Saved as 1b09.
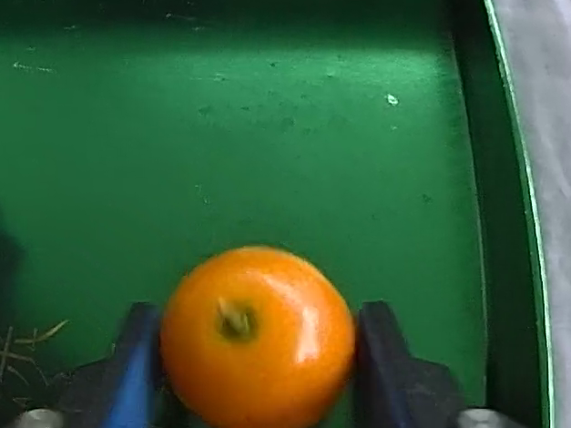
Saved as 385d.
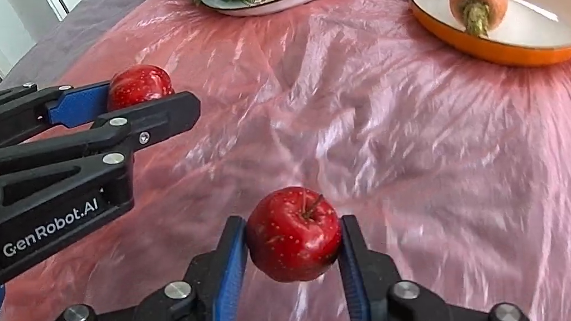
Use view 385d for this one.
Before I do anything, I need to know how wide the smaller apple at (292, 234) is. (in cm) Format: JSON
{"answer_cm": 2.9}
